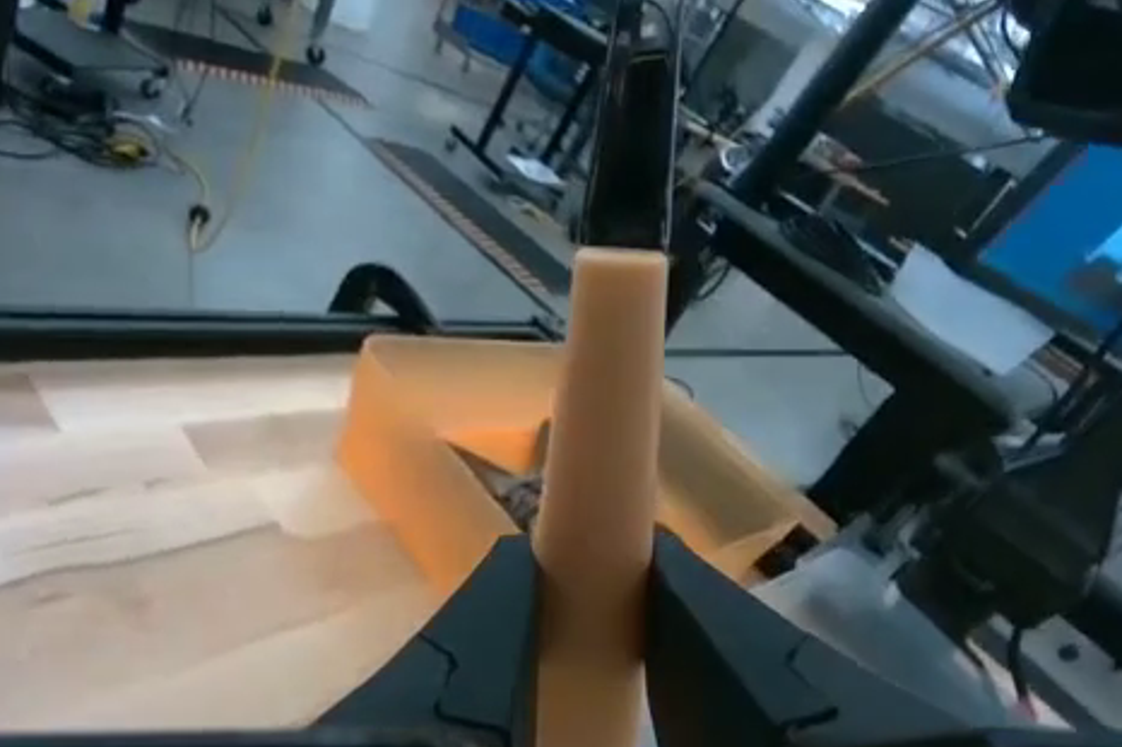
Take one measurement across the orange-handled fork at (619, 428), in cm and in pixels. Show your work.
Actual size ≈ 1.3 cm
Endpoints: (551, 423), (659, 432)
Size in the image = √((659 − 551)² + (432 − 423)²) = 108 px
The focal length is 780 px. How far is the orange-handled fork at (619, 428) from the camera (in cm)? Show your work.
Depth = focal length × actual size / size in the image = 780 × 1.3 / 108 = 9.4 cm
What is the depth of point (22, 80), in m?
2.64
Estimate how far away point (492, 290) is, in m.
3.31
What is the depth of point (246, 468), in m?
0.39
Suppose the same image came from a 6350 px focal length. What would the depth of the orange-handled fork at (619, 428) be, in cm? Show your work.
Depth = focal length × actual size / size in the image = 6350 × 1.3 / 108 = 76.4 cm
